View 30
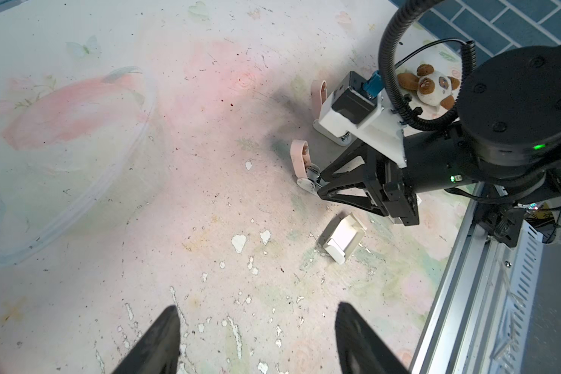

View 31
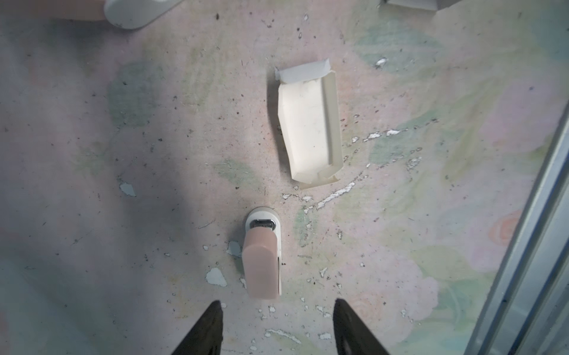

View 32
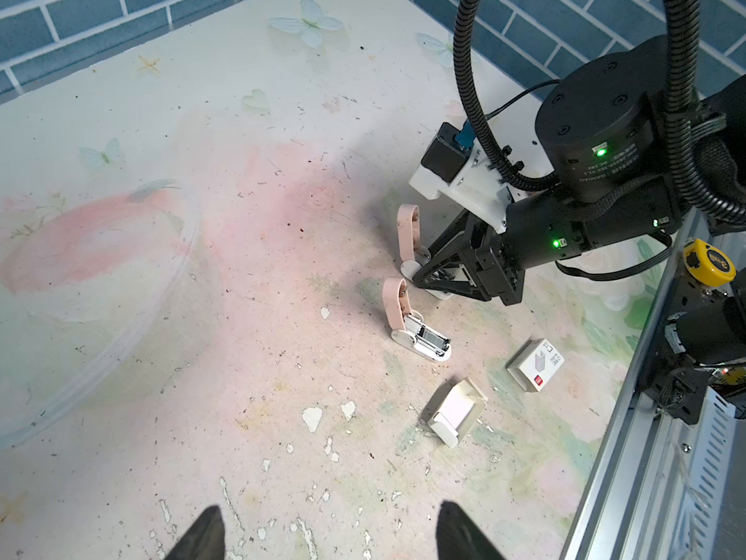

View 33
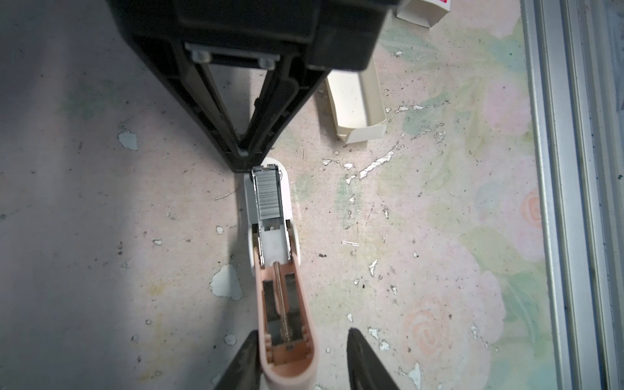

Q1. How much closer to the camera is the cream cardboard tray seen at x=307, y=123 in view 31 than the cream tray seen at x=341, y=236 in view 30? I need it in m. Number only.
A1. 0.209

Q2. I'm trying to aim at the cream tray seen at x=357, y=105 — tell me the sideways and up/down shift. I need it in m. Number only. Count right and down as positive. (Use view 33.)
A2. (0.041, -0.082)

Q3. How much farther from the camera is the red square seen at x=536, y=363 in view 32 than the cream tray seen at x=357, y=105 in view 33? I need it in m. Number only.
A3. 0.211

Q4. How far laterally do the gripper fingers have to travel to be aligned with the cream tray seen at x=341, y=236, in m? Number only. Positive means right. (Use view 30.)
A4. 0.117

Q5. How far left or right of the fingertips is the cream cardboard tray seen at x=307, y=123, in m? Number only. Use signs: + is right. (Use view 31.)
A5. 0.022

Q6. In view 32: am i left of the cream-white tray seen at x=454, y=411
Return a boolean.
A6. true

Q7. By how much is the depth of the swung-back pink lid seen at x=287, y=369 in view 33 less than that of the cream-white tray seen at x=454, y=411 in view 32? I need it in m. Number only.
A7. 0.267

